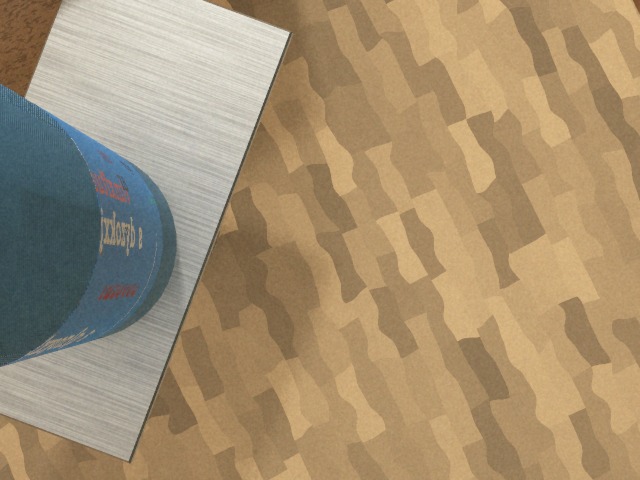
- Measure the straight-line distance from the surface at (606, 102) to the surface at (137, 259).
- 369 millimeters.
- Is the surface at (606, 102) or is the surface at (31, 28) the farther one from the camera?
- The surface at (606, 102).
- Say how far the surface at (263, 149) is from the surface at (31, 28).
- 157 millimeters.
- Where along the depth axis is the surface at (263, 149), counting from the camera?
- 609 millimeters.
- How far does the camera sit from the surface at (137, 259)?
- 353 millimeters.
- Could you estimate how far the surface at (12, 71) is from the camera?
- 564 millimeters.
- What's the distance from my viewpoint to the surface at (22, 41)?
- 536 millimeters.
